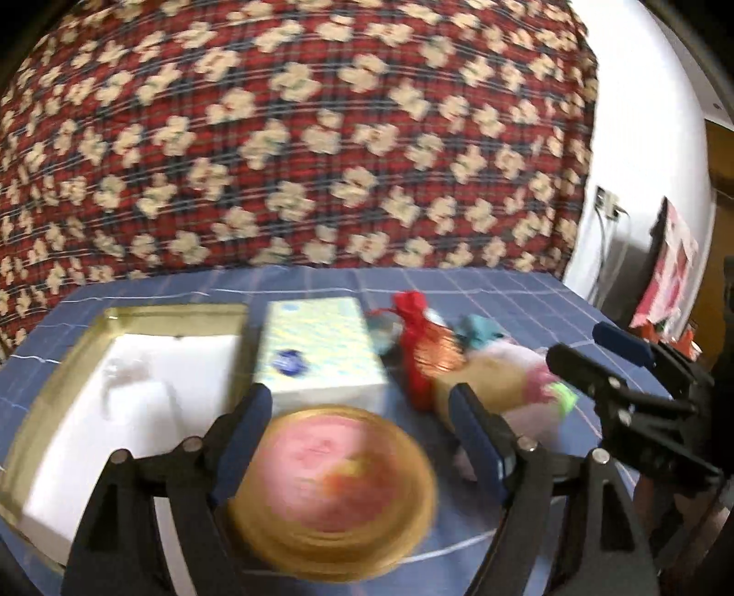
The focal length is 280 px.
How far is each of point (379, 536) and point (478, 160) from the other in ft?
1.929

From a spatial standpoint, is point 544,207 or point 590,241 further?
point 590,241

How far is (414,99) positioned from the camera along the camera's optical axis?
37.1 centimetres

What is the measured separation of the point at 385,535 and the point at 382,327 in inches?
8.15

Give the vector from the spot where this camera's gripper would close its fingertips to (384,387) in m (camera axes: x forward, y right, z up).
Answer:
(0.065, 0.018, -0.018)

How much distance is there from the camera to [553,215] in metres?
0.554

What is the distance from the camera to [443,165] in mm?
454

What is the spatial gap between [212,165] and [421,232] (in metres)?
0.398

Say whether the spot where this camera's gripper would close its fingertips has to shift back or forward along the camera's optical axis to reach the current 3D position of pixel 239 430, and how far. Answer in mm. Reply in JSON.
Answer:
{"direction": "back", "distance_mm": 47}

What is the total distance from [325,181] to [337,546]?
46.0cm

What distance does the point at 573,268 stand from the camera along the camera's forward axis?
66.2 centimetres

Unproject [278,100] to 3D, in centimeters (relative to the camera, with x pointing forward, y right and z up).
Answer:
(32.2, -12.1, 32.2)

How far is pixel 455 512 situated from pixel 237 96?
54.9 centimetres

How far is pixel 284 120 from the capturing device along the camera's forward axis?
34.3 cm

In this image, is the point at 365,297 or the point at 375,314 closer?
the point at 375,314

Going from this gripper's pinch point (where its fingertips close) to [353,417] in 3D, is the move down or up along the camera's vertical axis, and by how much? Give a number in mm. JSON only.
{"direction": "down", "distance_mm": 28}

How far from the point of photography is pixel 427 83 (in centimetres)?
35.6

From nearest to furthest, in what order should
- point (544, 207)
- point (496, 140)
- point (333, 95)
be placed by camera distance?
point (333, 95)
point (496, 140)
point (544, 207)

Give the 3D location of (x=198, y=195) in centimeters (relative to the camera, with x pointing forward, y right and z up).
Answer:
(37.2, -26.0, 19.0)

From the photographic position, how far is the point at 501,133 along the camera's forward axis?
43.1 centimetres

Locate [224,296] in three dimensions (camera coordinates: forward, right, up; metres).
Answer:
(0.383, -0.200, 0.025)

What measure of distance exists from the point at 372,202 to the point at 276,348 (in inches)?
13.67

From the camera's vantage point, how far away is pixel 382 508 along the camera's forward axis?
0.111 m

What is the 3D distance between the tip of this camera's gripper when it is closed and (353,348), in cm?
8.8

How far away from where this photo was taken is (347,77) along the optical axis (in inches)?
12.73

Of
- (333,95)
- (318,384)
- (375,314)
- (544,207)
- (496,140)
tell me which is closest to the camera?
(318,384)

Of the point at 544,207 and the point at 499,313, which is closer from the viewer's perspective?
the point at 499,313
